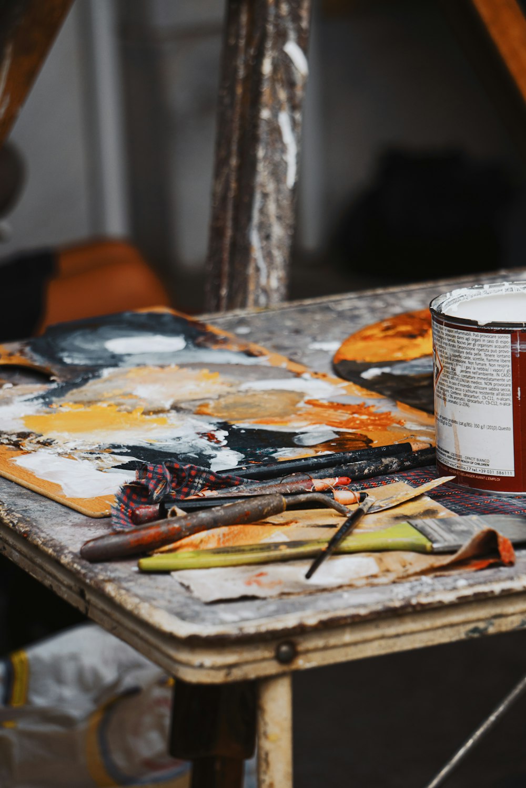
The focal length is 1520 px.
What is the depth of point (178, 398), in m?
1.307
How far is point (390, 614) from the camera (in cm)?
92.0
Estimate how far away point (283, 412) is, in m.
1.260
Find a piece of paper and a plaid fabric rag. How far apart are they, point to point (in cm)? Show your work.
Piece of paper: pixel (340, 571), depth ~ 95.0 cm
Plaid fabric rag: pixel (165, 488), depth ~ 106.9 cm
Offset across the image ~ 12.6 cm
Depth offset = 106.9 - 95.0 = 11.9 cm
Straight-line distance = sqrt(offset across the image**2 + depth offset**2) = sqrt(12.6**2 + 11.9**2) = 17.3 cm
